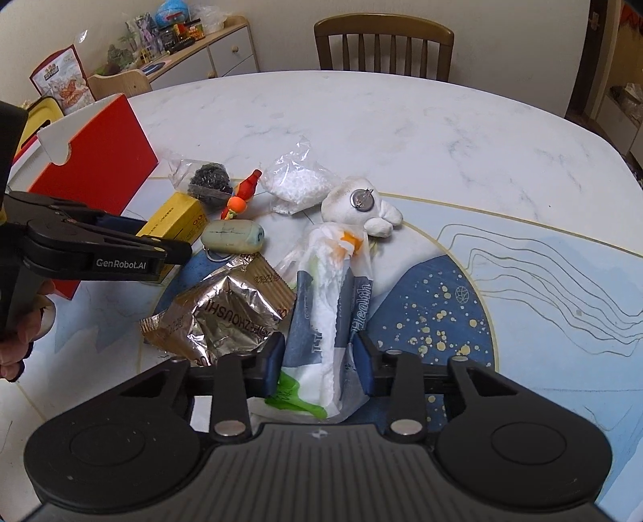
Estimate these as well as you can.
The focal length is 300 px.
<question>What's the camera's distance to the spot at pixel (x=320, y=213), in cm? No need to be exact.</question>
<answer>Approx. 25 centimeters.</answer>
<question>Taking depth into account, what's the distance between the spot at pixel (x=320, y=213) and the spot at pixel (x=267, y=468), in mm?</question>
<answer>Approx. 218 millimeters.</answer>
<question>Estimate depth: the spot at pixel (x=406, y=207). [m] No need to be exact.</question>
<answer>Approx. 0.24 meters.</answer>
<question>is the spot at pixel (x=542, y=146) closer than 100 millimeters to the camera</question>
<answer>No.</answer>
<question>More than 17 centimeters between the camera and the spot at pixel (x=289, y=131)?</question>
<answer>Yes.</answer>
